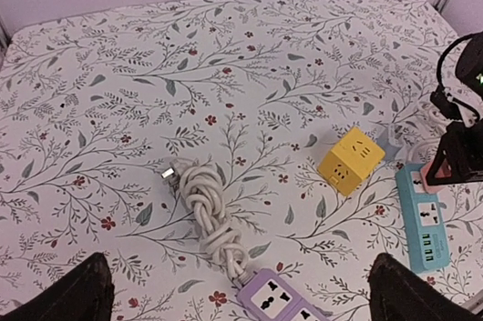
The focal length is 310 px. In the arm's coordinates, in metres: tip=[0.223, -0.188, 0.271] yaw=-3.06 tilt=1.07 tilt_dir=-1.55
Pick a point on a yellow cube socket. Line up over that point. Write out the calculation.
Yellow cube socket: at (350, 162)
Going straight down, the gripper lands at: (215, 302)
Error right in the image ≈ 0.160 m
Error up in the image ≈ 0.160 m
Image right, in the arm's axes = (cos(yaw), sin(yaw)) = (cos(-3.06), sin(-3.06)) = (-0.997, -0.082)
Image up, in the arm's axes = (-sin(yaw), cos(yaw)) = (0.082, -0.997)
Move = error right × image right + error up × image up = 0.160 × (-0.997, -0.082) + 0.160 × (0.082, -0.997) = (-0.146, -0.173) m
New position = tip + move = (0.223, -0.188) + (-0.146, -0.173) = (0.077, -0.361) m
Distance to move = √((-0.146)² + (-0.173)²) = 0.226 m
Lined up already (within 0.02 m)? 0.226 ≥ 0.02, so no
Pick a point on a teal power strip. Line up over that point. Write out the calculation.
Teal power strip: at (429, 254)
Going straight down, the gripper lands at: (215, 302)
Error right in the image ≈ 0.282 m
Error up in the image ≈ 0.038 m
Image right, in the arm's axes = (cos(yaw), sin(yaw)) = (cos(-3.06), sin(-3.06)) = (-0.997, -0.082)
Image up, in the arm's axes = (-sin(yaw), cos(yaw)) = (0.082, -0.997)
Move = error right × image right + error up × image up = 0.282 × (-0.997, -0.082) + 0.038 × (0.082, -0.997) = (-0.278, -0.061) m
New position = tip + move = (0.223, -0.188) + (-0.278, -0.061) = (-0.055, -0.249) m
Distance to move = √((-0.278)² + (-0.061)²) = 0.285 m
Lined up already (within 0.02 m)? 0.285 ≥ 0.02, so no
